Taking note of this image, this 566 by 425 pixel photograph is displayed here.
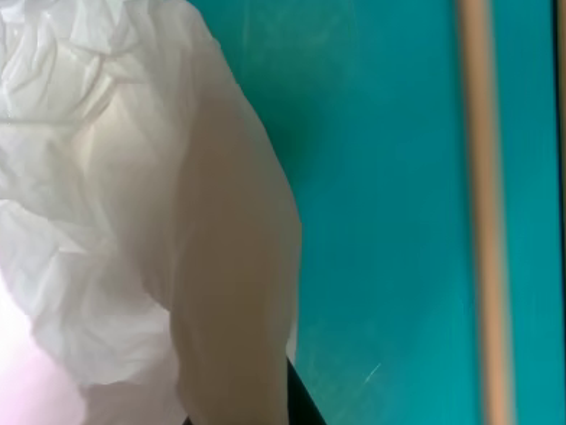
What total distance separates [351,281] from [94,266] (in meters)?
0.079

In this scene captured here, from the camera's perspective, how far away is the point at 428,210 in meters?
0.148

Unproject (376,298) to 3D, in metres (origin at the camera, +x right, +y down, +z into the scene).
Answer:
(0.030, 0.027, 0.152)

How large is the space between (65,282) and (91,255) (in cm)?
1.3

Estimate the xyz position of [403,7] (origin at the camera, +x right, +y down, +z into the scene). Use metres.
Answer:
(0.034, -0.059, 0.135)

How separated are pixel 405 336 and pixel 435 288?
0.061ft

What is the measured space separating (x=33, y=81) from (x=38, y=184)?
29 mm

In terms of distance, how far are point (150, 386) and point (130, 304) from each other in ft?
0.092

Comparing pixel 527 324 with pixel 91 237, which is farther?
pixel 527 324

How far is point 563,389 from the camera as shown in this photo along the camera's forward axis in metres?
0.163

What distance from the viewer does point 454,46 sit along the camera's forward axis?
13.9 centimetres

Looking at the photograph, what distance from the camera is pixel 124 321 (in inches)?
5.51

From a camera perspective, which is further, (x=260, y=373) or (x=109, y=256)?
(x=109, y=256)

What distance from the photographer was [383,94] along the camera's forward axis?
0.140 meters

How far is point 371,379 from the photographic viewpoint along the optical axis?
15.7cm

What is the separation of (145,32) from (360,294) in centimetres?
10.1

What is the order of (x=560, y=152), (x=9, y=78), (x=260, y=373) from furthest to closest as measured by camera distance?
1. (x=560, y=152)
2. (x=9, y=78)
3. (x=260, y=373)

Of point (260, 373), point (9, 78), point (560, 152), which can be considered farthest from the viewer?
point (560, 152)

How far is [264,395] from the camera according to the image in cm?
7.3

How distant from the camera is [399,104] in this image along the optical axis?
141 millimetres

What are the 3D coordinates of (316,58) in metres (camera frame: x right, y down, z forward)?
(0.010, -0.045, 0.136)

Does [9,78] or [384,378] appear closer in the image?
[9,78]

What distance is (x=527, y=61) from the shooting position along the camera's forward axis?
141 millimetres
